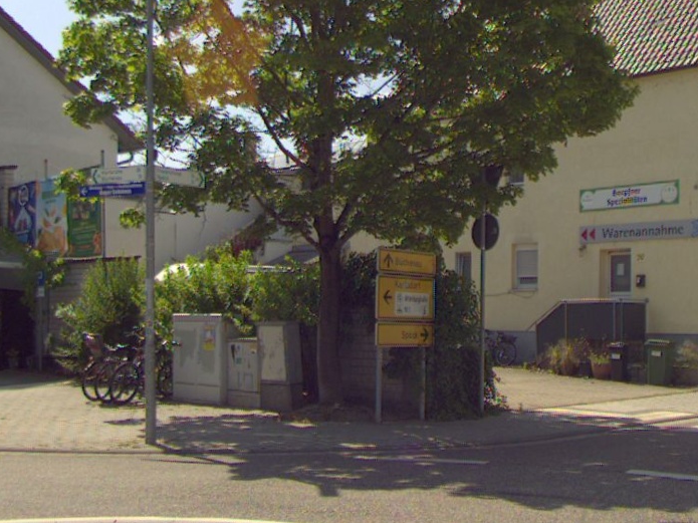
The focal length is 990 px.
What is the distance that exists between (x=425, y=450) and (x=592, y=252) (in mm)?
17722

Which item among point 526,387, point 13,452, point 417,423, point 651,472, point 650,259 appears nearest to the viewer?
point 651,472

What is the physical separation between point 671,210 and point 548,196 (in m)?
3.85

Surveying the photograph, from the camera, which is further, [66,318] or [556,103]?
[66,318]

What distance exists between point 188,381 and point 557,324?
40.4ft

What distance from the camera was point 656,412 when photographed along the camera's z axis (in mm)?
16509

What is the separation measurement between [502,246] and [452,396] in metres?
14.0

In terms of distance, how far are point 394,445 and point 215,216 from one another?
25203 mm

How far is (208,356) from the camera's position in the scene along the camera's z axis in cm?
1693

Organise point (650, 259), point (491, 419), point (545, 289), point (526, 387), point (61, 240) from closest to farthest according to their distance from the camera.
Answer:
point (491, 419)
point (526, 387)
point (61, 240)
point (650, 259)
point (545, 289)

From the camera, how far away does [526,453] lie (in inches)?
421

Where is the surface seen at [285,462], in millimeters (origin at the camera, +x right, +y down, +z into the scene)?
(-642, 1967, 9974)

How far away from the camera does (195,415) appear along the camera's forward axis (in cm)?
1420

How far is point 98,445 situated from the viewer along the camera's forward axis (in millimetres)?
11515

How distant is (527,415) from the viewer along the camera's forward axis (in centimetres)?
1518

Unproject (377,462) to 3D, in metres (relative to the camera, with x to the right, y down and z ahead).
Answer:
(0.29, 1.95, 9.91)

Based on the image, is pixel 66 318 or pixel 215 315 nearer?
pixel 215 315

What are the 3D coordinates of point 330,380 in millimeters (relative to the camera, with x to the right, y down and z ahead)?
(-268, 1797, 15340)

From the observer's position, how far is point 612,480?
886 cm

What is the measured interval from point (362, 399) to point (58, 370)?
8662 mm

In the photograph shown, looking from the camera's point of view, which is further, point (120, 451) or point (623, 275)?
point (623, 275)

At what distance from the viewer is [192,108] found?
1349 centimetres

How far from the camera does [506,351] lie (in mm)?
28635
